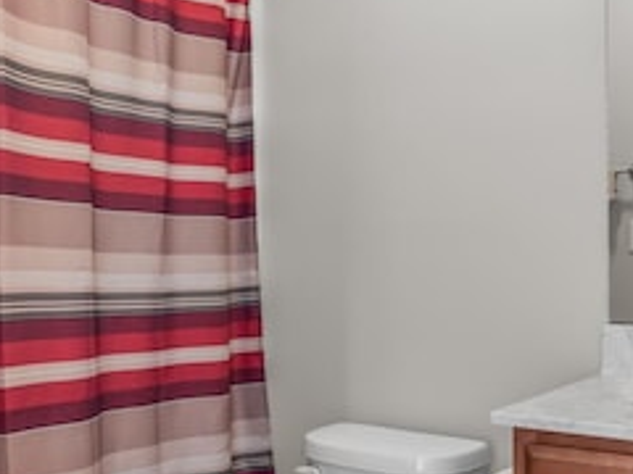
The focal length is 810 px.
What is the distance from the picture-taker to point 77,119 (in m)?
1.76

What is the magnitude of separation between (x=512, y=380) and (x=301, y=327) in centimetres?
61

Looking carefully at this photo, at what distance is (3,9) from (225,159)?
2.03 feet

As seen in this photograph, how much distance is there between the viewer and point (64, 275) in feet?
5.65

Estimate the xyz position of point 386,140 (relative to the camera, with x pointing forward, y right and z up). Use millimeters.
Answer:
(2012, 181, 238)

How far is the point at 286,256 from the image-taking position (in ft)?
7.19

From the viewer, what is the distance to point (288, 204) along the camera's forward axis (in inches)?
86.4

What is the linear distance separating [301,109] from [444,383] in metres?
0.82

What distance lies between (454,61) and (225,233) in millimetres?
708

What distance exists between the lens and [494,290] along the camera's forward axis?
1.83 meters

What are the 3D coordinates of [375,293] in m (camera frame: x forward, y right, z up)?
(2.02, 0.16, -0.14)

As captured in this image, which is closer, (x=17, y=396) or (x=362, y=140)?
(x=17, y=396)

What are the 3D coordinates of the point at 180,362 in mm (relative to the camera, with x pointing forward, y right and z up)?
(1955, -315, -301)

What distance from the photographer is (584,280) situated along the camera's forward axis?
1.70 metres

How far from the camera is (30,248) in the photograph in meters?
1.67

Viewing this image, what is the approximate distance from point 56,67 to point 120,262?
16.9 inches

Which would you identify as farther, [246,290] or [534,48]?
[246,290]

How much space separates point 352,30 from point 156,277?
0.79m

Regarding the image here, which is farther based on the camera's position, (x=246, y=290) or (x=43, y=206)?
(x=246, y=290)

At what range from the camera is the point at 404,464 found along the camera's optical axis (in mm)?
1691

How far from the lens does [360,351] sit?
2.05 meters
